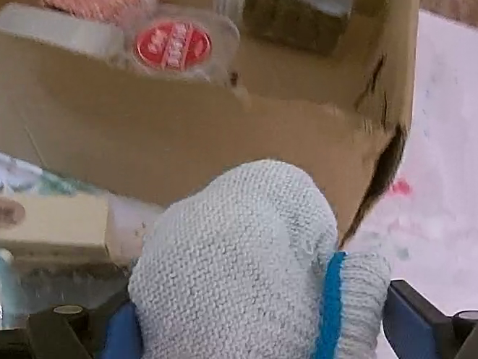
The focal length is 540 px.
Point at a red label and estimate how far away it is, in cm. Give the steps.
Position in the image: (173, 43)
Opposite edges: (136, 45), (211, 45)
Apparent span = 211 - 136 = 75 px
Real span ≈ 4.4 cm
Depth = focal length · real span / apparent span = 540 · 4.4 / 75 = 31.7 cm
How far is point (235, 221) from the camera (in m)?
0.123
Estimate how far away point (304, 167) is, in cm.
21.8
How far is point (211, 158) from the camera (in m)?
0.228
